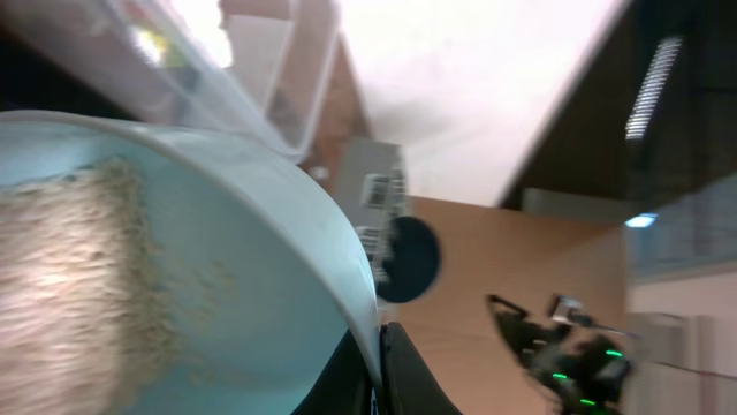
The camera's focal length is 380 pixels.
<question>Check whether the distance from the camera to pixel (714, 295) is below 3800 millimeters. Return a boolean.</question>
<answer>True</answer>
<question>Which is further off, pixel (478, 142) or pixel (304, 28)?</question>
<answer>Pixel (478, 142)</answer>
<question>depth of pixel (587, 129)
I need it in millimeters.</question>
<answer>857 millimeters</answer>
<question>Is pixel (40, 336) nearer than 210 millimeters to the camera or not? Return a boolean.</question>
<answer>True</answer>
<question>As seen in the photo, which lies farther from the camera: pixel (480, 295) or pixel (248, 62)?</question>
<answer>Pixel (480, 295)</answer>
